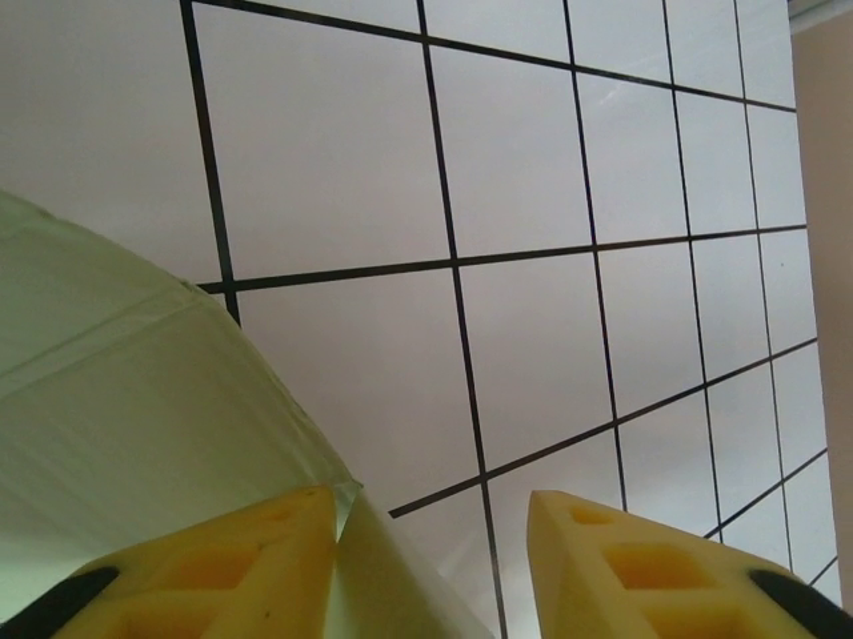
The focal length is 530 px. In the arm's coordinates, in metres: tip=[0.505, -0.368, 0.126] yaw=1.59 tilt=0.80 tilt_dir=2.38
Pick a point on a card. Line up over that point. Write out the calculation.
Card: at (121, 426)
Where the gripper would land: (252, 443)
Gap right in the image ≈ -0.039 m
Gap up in the image ≈ 0.009 m
Image right, in the arm's axes = (cos(yaw), sin(yaw)) = (cos(1.59), sin(1.59)) = (-0.019, 1.000)
Image up, in the arm's axes = (-sin(yaw), cos(yaw)) = (-1.000, -0.019)
Move = gap right × image right + gap up × image up = -0.039 × (-0.019, 1.000) + 0.009 × (-1.000, -0.019) = (-0.008, -0.039) m
New position = tip + move = (0.505, -0.368) + (-0.008, -0.039) = (0.497, -0.407) m
Length of the move = √((-0.008)² + (-0.039)²) = 0.040 m
Lined up to begin with (within 0.02 m)? 0.040 ≥ 0.02, so no
